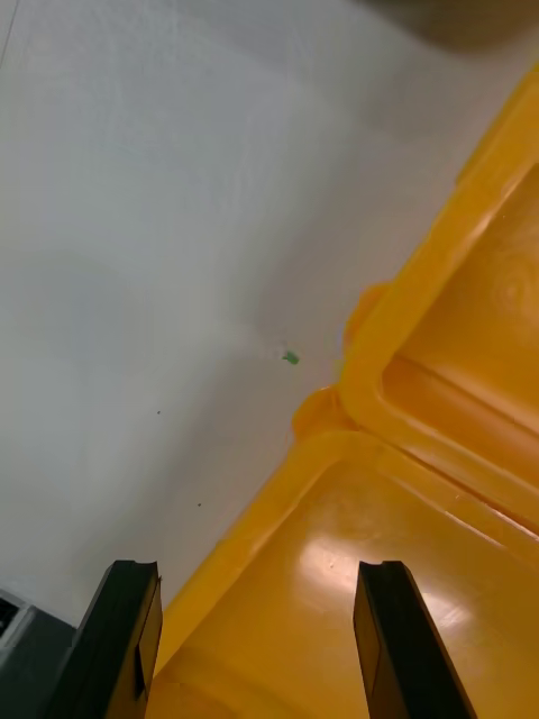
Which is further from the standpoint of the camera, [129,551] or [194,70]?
[129,551]

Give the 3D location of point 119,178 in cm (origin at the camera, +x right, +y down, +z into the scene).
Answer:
(-6.9, -8.9, 21.7)

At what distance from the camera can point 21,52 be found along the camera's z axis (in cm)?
20.3

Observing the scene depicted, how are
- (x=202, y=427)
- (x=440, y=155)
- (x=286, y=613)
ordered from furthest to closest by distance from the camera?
(x=286, y=613) > (x=202, y=427) > (x=440, y=155)

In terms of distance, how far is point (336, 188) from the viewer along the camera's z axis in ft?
0.67

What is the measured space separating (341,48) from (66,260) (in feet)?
0.55

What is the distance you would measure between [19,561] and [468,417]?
0.32 metres

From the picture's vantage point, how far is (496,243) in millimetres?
205

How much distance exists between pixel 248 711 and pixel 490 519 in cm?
28.2

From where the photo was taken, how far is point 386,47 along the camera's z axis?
0.19m

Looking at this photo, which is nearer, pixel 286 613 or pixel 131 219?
pixel 131 219

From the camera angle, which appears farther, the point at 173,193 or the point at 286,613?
the point at 286,613

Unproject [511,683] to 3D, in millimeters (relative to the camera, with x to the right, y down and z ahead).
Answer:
(170, 219, 296)

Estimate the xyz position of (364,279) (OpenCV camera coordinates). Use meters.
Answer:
(0.052, -0.040, 0.219)

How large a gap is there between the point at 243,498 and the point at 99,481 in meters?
0.09

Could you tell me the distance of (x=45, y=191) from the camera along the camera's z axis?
224mm

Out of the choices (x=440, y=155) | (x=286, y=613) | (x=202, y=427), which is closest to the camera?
(x=440, y=155)

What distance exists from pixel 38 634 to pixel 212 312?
0.30 metres

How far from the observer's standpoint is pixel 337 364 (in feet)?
0.78

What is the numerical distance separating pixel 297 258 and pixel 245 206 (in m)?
0.04

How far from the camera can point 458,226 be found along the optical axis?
146 mm

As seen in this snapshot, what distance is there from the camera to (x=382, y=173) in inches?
7.92

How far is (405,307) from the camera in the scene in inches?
6.19
